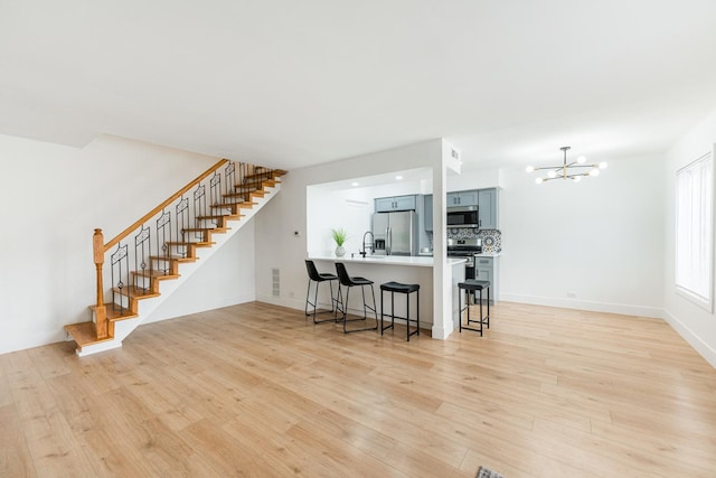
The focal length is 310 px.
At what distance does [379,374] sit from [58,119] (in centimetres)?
421

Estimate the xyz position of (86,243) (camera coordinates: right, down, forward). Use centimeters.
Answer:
(-381, 6, 432)

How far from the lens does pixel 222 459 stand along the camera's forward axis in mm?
1890

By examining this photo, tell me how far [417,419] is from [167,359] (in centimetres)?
283

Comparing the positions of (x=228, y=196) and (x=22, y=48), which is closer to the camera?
(x=22, y=48)

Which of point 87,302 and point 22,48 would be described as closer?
point 22,48

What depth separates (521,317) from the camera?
4945 mm

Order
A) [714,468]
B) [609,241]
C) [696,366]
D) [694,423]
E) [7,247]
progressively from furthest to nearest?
[609,241]
[7,247]
[696,366]
[694,423]
[714,468]

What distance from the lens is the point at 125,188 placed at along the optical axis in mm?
4668

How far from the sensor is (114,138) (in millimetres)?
4582

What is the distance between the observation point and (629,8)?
1.67 m

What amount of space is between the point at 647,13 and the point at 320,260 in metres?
4.67

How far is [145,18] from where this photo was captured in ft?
5.66

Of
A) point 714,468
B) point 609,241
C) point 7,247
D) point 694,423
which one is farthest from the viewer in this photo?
point 609,241

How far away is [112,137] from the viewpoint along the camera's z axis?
454cm

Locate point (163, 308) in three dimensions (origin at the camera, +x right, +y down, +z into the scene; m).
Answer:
(-3.23, 1.16, 5.12)

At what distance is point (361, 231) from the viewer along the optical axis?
284 inches

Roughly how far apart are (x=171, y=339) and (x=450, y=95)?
4.46 meters

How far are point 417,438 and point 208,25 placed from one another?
289 centimetres

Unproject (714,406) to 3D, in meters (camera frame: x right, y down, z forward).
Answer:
(2.79, 1.31, 2.41)

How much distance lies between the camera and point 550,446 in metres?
1.98

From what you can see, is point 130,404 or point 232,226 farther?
point 232,226

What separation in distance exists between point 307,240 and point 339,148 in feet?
6.06
